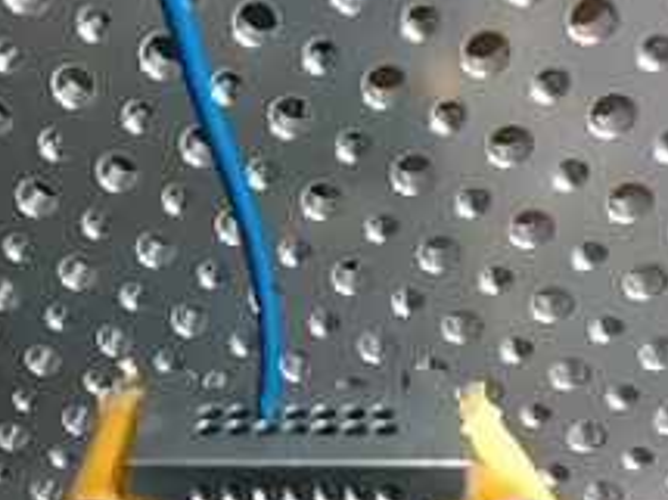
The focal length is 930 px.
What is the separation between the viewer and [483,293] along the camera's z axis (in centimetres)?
21.2

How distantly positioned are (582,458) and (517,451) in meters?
0.12

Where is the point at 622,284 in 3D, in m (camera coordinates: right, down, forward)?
(0.063, 0.008, 0.210)

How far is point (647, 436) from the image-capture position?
0.757 ft

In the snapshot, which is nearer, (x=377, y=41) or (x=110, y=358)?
(x=377, y=41)

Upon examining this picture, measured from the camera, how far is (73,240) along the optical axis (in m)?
0.21

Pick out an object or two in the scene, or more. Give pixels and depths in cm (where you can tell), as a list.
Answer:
- black connector [299,445]: 11.4 cm
- blue cable [212,131]

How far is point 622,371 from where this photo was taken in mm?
221

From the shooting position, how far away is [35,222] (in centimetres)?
20.7

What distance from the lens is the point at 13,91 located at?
192 mm

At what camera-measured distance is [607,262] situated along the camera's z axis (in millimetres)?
207

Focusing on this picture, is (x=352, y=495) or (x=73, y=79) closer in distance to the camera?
(x=352, y=495)

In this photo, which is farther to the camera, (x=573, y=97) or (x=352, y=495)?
(x=573, y=97)

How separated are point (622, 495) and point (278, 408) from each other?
149mm

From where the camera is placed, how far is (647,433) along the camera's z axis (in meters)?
0.23

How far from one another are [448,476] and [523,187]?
0.10 metres

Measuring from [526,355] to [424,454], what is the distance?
0.11m

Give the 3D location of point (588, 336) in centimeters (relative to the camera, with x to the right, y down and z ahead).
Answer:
(5.8, 2.0, 21.7)
